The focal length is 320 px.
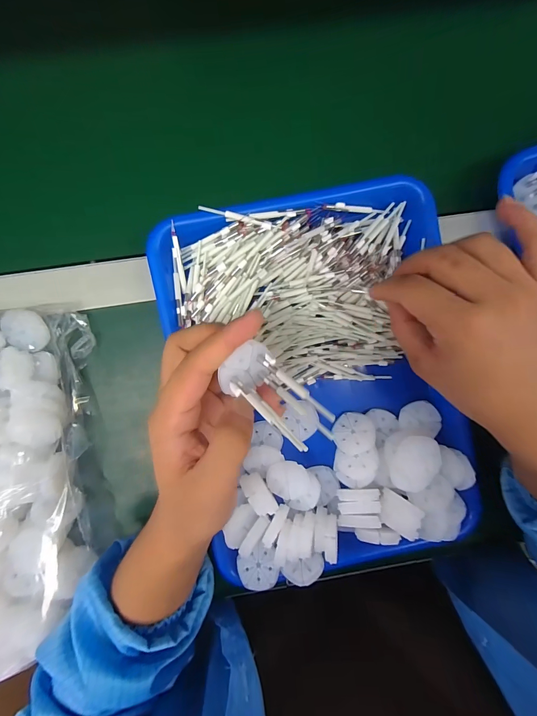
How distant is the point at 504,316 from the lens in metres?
0.19

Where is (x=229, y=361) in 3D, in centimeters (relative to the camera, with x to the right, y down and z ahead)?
(-2.4, 0.2, 19.3)

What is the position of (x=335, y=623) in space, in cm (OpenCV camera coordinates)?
(5.9, 23.3, 28.0)

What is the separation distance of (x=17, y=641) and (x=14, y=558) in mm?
74

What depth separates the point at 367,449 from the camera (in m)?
0.29

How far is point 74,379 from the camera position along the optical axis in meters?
0.29

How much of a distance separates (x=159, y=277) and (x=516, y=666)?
0.37 meters

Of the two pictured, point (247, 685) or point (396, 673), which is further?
point (396, 673)

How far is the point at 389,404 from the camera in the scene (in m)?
0.30

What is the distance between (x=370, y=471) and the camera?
286 millimetres

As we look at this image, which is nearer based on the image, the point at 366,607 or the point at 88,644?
the point at 88,644

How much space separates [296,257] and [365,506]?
22.8 cm

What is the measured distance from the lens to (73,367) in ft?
0.94

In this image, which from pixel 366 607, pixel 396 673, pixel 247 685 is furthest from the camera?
pixel 366 607

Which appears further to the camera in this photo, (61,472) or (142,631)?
(61,472)

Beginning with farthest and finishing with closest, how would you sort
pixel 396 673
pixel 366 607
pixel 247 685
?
pixel 366 607
pixel 396 673
pixel 247 685

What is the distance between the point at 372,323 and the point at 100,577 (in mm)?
296

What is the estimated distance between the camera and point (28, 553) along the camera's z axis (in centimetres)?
27.3

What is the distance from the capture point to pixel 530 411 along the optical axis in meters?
0.20

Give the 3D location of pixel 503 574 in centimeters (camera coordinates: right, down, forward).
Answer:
(21.3, 19.6, 28.9)

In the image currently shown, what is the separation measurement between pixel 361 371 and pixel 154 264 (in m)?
0.21

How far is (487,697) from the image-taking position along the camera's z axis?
21.3 cm

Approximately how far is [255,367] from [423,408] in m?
0.18
